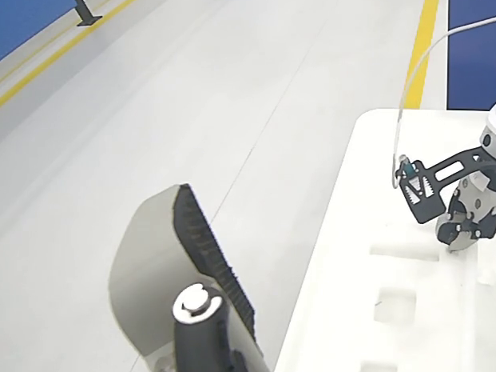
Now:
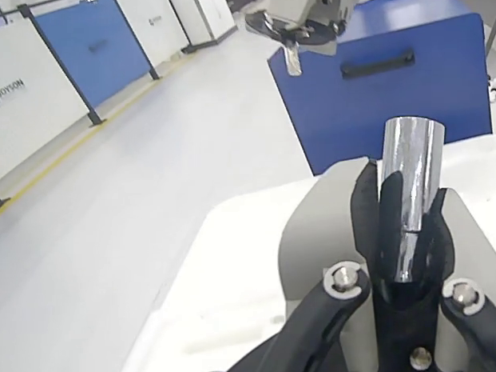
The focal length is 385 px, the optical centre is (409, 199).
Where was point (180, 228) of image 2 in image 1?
[271, 94]
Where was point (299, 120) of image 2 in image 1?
[457, 50]
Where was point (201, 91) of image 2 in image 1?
out of view
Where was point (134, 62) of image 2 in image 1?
out of view
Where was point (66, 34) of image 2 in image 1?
out of view
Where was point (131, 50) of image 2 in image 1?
out of view
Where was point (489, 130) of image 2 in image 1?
out of view
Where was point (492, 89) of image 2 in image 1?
out of view
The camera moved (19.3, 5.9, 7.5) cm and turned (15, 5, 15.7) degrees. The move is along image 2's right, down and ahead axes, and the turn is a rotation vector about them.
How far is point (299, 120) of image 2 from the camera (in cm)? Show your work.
In image 1: (457, 50)
Lens distortion: small
Without the rotation = (457, 50) rotated by (-15, -5, -15.7) degrees = (395, 154)
Disparity in x = 395 - 299 = 96 px
Pixels from centre = 395 - 409 = -14 px
Depth = (focal length × move right - pixels from centre × move ahead) / disparity = (385 × 19.3 - (-14) × 7.5) / 96 = (7430.5 - (-105)) / 96 = 7535.5 / 96 = 78.5 cm
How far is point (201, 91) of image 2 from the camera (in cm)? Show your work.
In image 1: out of view, so can't triangulate
Depth ≈ 381.5 cm
